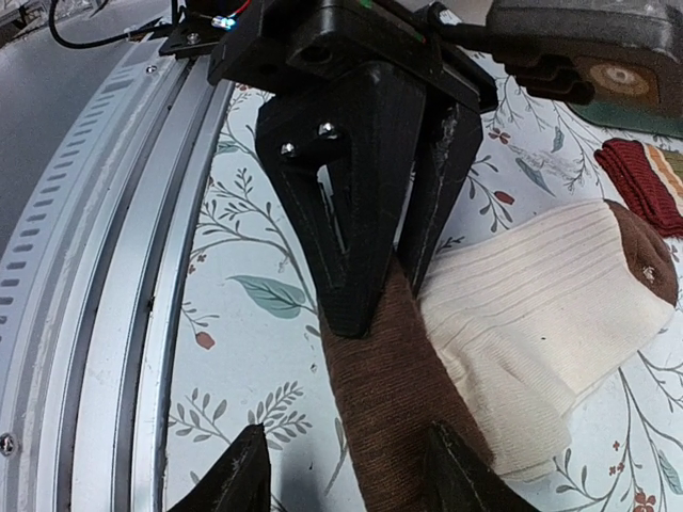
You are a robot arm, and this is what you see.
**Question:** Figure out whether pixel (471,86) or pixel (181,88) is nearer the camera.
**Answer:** The nearer one is pixel (471,86).

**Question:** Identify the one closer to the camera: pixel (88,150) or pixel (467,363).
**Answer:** It looks like pixel (467,363) is nearer.

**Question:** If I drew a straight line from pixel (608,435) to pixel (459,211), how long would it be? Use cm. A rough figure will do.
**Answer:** About 12cm apart.

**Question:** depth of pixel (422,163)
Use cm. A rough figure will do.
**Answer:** Pixel (422,163) sits about 11cm away.

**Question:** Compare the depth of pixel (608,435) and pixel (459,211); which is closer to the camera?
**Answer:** It's pixel (608,435).

